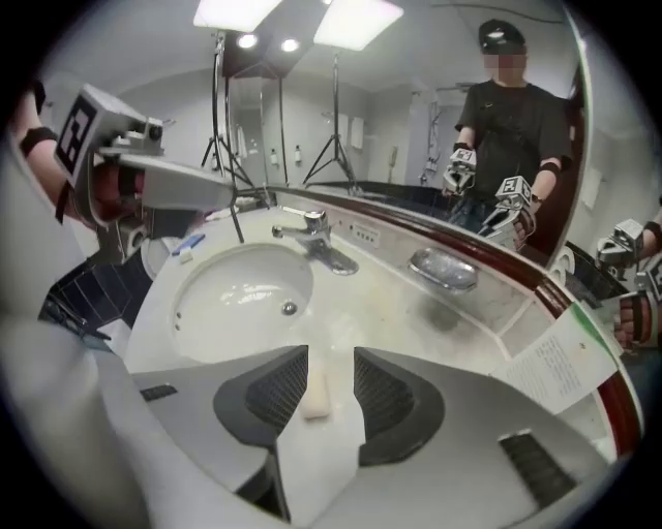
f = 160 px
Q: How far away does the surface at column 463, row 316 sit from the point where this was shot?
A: 228 mm
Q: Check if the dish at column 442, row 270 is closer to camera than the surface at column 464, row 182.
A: yes
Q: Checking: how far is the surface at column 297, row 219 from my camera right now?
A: 708 mm
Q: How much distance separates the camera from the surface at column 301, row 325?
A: 236 mm
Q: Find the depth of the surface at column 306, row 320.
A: 245 mm
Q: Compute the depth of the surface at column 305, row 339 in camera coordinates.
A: 216 mm
